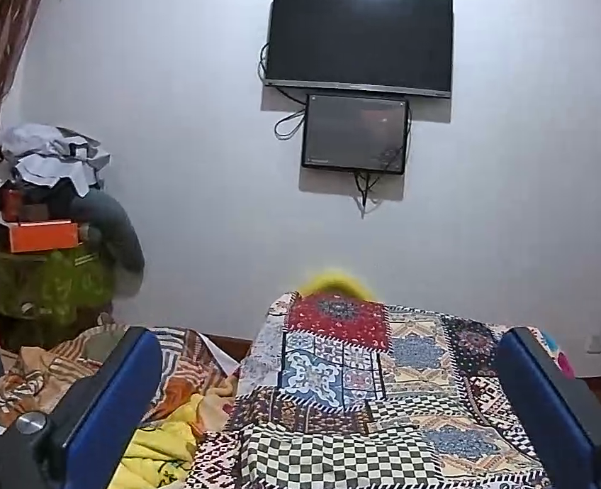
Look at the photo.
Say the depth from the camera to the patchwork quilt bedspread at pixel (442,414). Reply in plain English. Roughly 0.70 metres from the viewpoint.
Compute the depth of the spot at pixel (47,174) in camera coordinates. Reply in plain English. Close to 1.49 metres.
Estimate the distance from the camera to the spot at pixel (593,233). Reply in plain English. The depth is 1.60 metres.
